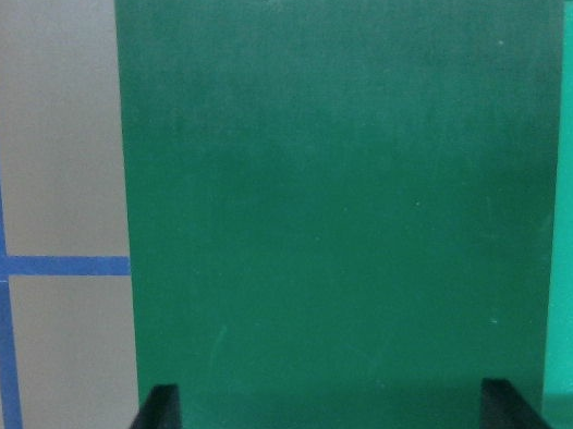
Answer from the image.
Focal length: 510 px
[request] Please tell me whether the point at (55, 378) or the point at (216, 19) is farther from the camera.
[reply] the point at (55, 378)
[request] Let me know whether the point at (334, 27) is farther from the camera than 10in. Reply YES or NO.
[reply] NO
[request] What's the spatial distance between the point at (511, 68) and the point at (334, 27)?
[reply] 2.4in
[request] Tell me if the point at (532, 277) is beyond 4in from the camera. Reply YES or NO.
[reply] YES
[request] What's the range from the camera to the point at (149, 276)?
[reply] 7.1in
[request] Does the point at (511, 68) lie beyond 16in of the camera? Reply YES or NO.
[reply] NO
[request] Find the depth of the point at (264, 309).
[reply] 7.2in
